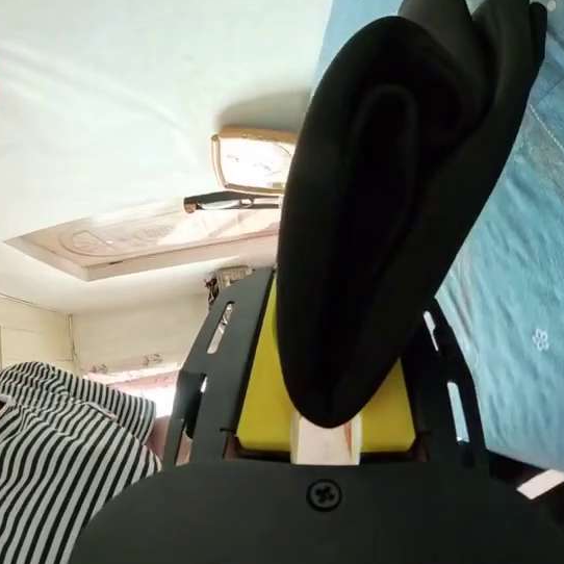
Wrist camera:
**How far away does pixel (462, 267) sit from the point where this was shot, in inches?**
12.4

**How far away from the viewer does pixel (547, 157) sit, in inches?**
6.3

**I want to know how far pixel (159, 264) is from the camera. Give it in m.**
2.172

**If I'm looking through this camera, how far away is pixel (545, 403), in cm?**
19.3

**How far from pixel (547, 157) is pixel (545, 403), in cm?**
23.2

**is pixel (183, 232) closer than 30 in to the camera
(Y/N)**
N

